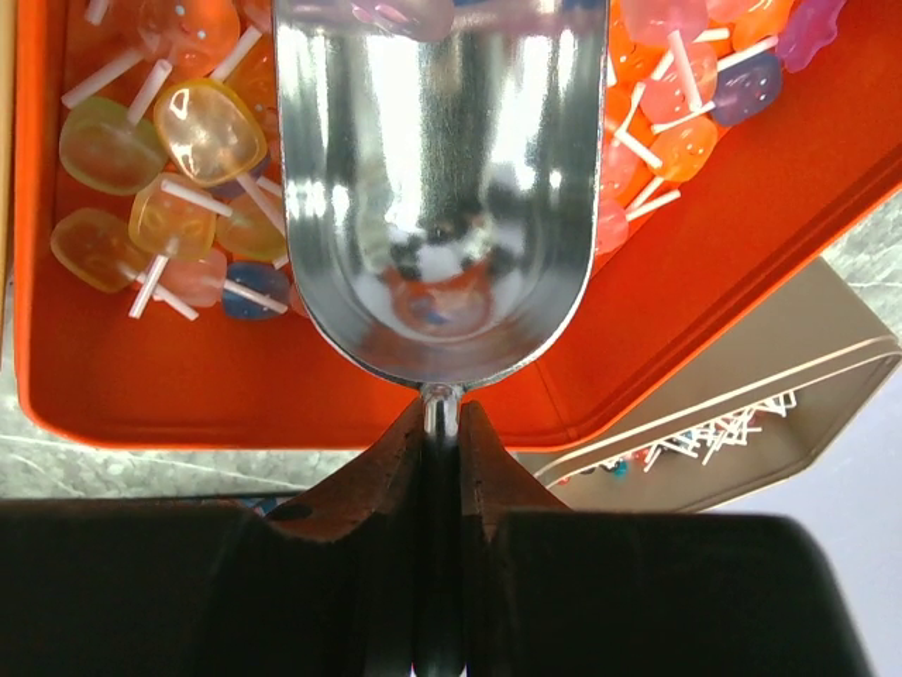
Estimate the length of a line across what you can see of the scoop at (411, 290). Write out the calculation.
Physical size ≈ 5.9 cm
Edges: (300, 290), (582, 290)
Size in the image = 582 - 300 = 282 px
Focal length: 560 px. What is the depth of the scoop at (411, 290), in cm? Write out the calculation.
Distance = focal length × physical size / size in the image = 560 × 5.9 / 282 = 11.7 cm
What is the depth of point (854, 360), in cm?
24.0
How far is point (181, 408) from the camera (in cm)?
16.1
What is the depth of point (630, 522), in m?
0.033
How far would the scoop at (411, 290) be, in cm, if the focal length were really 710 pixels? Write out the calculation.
Distance = focal length × physical size / size in the image = 710 × 5.9 / 282 = 14.9 cm
